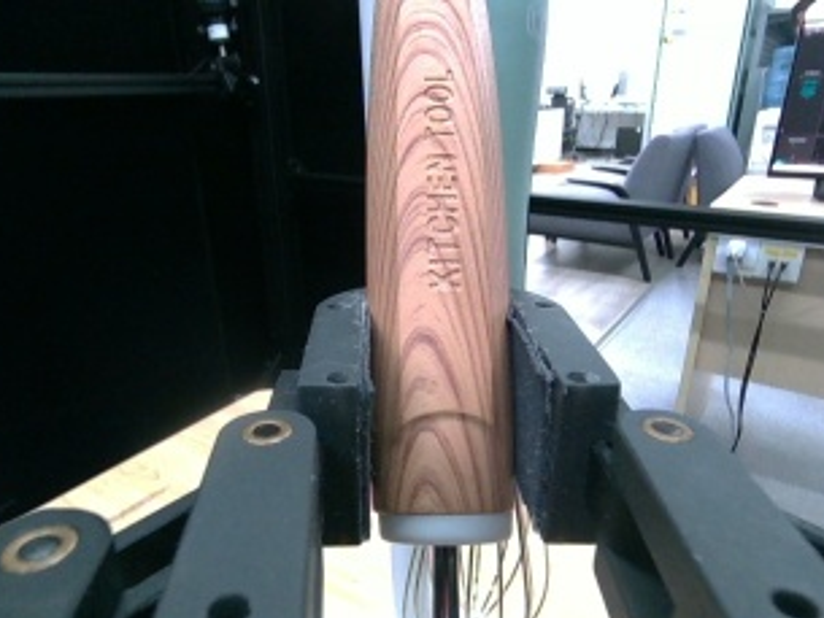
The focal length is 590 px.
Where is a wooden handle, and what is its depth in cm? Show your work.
Pixel: (436, 209)
Endpoints: (368, 273), (506, 271)
Size in pixels = sqrt((506 - 368)^2 + (273 - 271)^2) = 138 px
True size: about 2.3 cm
Depth = focal length * true size / size in pixels = 590 * 2.3 / 138 = 9.8 cm
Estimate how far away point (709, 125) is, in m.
3.324
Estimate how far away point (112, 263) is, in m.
1.208
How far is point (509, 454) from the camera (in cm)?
9.2
